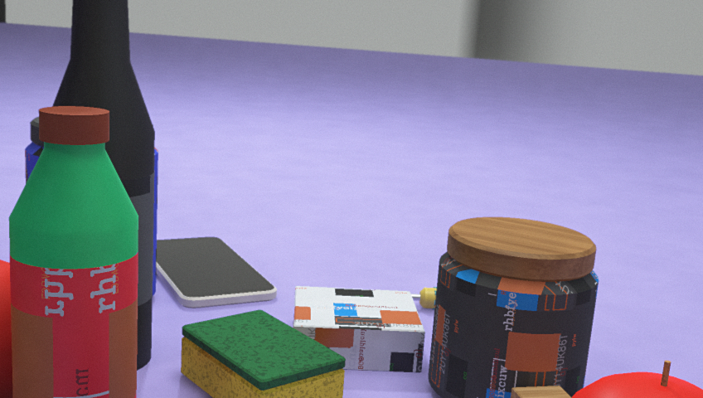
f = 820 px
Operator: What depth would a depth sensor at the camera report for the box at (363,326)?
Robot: around 0.499m
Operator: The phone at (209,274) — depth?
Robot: around 0.635m
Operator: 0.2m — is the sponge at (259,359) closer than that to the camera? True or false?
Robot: false
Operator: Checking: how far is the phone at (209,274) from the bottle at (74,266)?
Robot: around 0.281m
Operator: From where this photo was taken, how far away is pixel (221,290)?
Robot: around 0.601m
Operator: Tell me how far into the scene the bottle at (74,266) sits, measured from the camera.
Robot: around 0.356m
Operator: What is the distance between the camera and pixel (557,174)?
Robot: around 1.213m
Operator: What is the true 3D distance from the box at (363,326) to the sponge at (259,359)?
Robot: around 0.085m
